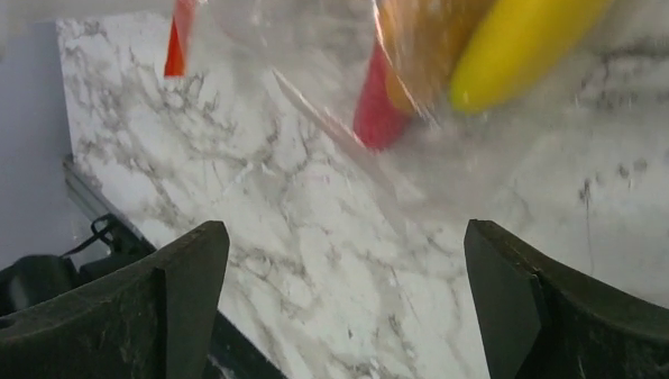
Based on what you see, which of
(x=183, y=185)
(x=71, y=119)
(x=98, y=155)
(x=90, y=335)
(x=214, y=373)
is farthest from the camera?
(x=71, y=119)

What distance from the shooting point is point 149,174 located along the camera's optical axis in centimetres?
53.9

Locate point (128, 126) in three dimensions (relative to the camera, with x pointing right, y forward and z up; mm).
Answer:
(-227, 551, 70)

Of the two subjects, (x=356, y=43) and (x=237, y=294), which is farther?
(x=237, y=294)

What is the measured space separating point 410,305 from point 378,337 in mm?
43

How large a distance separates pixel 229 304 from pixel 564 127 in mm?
361

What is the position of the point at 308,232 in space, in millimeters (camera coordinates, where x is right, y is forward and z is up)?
(-18, 345, -30)

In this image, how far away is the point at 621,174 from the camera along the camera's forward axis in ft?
0.590

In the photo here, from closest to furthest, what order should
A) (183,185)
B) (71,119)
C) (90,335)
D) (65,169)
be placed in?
(90,335)
(183,185)
(71,119)
(65,169)

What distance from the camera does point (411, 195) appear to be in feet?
0.865

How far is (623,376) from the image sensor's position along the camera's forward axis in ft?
0.196

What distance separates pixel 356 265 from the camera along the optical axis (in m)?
0.314

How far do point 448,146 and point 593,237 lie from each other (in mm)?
78

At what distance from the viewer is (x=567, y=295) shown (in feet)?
0.275

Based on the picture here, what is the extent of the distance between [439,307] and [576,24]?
166 mm

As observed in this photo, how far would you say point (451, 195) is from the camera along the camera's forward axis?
0.798ft

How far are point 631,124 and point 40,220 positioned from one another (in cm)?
84.7

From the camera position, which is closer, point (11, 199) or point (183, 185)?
point (183, 185)

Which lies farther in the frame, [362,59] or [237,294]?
[237,294]

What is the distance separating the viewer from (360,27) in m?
0.262

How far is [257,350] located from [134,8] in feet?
0.971

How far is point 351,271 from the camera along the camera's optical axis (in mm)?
319

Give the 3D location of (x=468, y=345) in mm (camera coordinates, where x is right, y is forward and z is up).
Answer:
(72, 259, -83)
